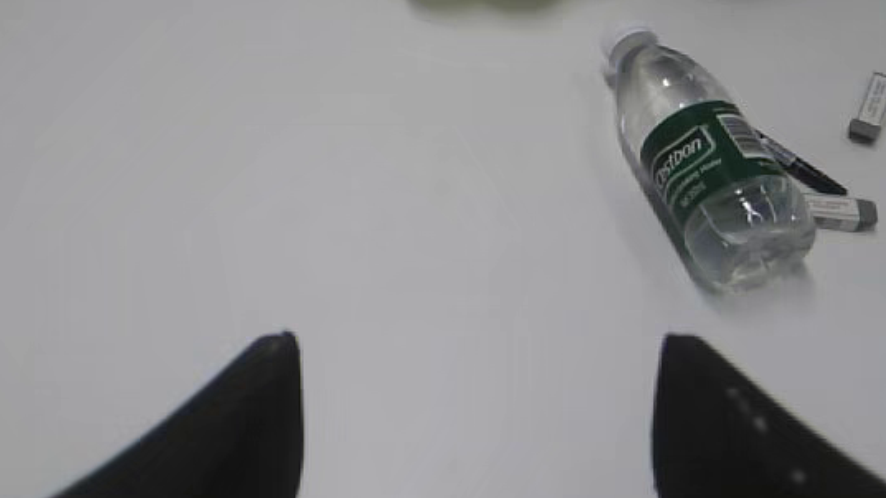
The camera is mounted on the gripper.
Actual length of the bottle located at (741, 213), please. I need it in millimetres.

164

